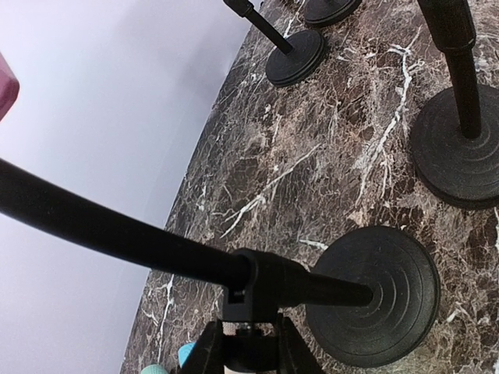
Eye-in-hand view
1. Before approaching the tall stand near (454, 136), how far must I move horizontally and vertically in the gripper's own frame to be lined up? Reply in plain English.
To line the gripper up with the tall stand near (454, 136) in its own frame, it should move 6.2 inches right and 2.3 inches up.
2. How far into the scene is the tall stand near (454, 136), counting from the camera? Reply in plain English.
The camera depth at the tall stand near (454, 136) is 6.2 inches.
